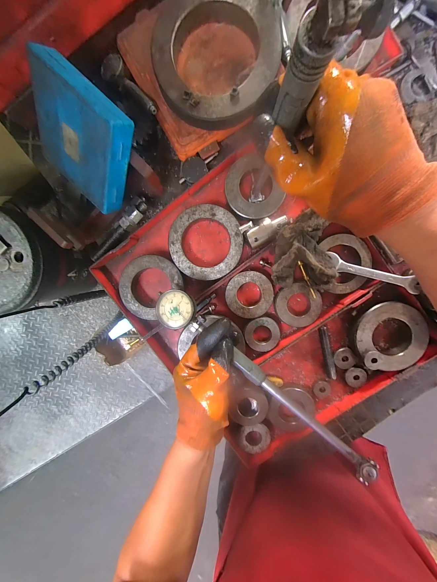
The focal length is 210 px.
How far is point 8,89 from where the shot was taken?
297 millimetres

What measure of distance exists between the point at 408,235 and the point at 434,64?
0.41 m

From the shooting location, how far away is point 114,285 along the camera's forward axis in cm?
38.4

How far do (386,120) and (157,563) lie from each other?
489 millimetres

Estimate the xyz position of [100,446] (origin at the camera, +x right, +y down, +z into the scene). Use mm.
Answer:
(-781, 1030, 1413)

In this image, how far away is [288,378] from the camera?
0.39 metres

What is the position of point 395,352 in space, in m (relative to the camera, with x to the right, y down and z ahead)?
(0.300, 0.104, 0.362)

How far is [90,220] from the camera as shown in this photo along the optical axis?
14.44 inches

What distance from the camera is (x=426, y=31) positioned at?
326mm

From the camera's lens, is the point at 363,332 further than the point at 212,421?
Yes

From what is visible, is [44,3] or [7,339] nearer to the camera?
[44,3]

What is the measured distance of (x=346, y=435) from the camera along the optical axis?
0.39 meters

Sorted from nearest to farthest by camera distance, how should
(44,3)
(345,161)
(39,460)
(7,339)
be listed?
(345,161)
(44,3)
(7,339)
(39,460)

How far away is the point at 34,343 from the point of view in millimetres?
1041

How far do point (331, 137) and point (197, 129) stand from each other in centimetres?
24.8

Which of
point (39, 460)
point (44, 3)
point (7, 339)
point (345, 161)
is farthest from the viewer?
point (39, 460)

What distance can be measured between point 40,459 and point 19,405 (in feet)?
1.09

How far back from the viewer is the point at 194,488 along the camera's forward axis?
276 mm

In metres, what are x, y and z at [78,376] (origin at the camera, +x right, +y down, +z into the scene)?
(-0.684, 0.415, 1.040)

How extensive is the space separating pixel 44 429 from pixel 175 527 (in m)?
1.29

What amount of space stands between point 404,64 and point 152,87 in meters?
0.39

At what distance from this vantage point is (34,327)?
102.3cm

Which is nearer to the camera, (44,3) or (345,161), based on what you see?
(345,161)
